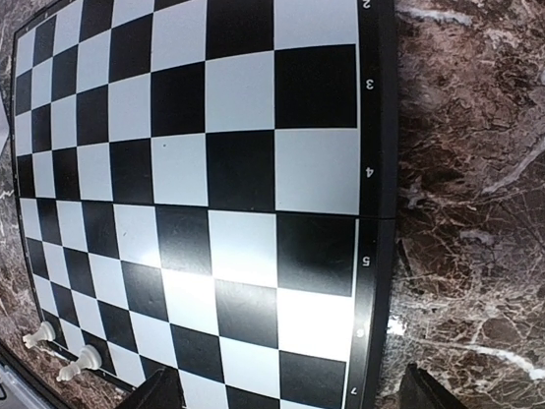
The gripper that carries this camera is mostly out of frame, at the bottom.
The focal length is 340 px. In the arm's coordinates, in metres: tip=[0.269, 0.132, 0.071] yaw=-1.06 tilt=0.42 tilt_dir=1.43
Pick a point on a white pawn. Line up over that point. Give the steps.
White pawn: pixel (89, 360)
Going straight down, the gripper lands at: (327, 323)
Offset right in the picture ≈ -0.166 m
Offset up in the picture ≈ -0.065 m
Picture right, in the arm's axes = (cos(yaw), sin(yaw)) = (cos(-1.06), sin(-1.06)) = (0.489, -0.872)
Picture up, in the arm's axes = (-sin(yaw), cos(yaw)) = (0.872, 0.489)
Move = offset right × picture right + offset up × picture up = -0.166 × (0.489, -0.872) + (-0.065) × (0.872, 0.489) = (-0.138, 0.113) m
New position = tip + move = (0.269, 0.132) + (-0.138, 0.113) = (0.131, 0.245) m
Distance to move = √((-0.138)² + 0.113²) = 0.178 m
Lined up before the move (within 0.02 m)? 0.178 ≥ 0.02, so no
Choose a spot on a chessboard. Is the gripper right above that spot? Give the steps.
Chessboard: pixel (205, 125)
Going straight down, the gripper lands at: (327, 323)
Offset right in the picture ≈ -0.053 m
Offset up in the picture ≈ 0.083 m
Picture right, in the arm's axes = (cos(yaw), sin(yaw)) = (cos(-1.06), sin(-1.06)) = (0.489, -0.872)
Picture up, in the arm's axes = (-sin(yaw), cos(yaw)) = (0.872, 0.489)
Move = offset right × picture right + offset up × picture up = -0.053 × (0.489, -0.872) + 0.083 × (0.872, 0.489) = (0.046, 0.087) m
New position = tip + move = (0.269, 0.132) + (0.046, 0.087) = (0.315, 0.219) m
Distance to move = √(0.046² + 0.087²) = 0.098 m
Lined up (within 0.02 m)? 0.098 ≥ 0.02, so no
